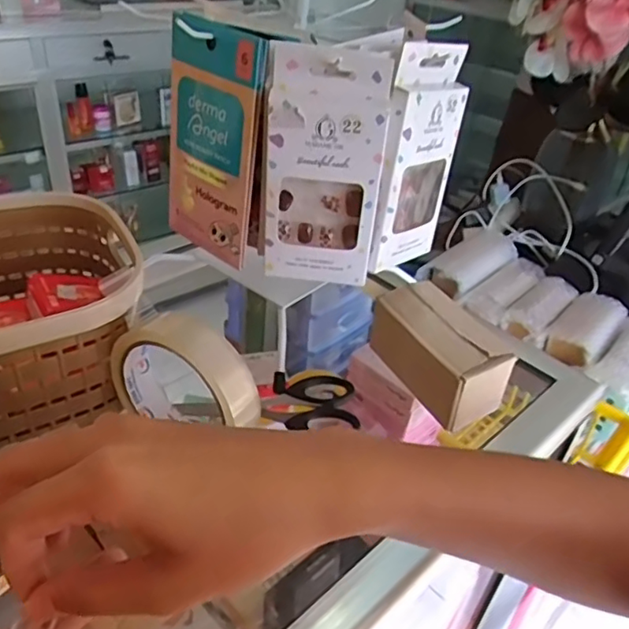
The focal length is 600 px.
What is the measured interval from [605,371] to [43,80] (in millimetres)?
1479

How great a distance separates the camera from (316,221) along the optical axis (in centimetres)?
38.3

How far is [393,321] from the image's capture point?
1.421 feet

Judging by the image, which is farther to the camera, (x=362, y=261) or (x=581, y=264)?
(x=581, y=264)

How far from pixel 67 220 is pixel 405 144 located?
0.249m

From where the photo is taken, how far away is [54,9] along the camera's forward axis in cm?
163.8

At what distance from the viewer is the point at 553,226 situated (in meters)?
1.127

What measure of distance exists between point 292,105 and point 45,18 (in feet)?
5.363

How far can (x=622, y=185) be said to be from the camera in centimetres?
149.7

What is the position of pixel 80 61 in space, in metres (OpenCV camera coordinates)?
(-0.616, -0.663, 1.565)

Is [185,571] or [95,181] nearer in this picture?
[185,571]

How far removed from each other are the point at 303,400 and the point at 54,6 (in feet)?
5.475

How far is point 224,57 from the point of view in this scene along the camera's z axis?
345 millimetres

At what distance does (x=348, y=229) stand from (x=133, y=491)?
0.232 m

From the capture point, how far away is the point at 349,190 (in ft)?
1.202

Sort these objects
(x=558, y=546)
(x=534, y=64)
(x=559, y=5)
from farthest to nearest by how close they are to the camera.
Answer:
(x=534, y=64), (x=559, y=5), (x=558, y=546)

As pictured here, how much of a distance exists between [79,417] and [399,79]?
28.2 cm

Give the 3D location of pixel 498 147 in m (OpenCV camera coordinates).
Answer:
(0.766, -0.693, 2.479)

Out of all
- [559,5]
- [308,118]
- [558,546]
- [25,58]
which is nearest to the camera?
[558,546]

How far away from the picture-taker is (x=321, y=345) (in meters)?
0.750

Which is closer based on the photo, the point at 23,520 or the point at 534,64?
the point at 23,520

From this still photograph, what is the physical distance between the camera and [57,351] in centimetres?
33.5

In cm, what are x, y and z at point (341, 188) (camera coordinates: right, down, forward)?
(1.7, -7.7, 36.6)
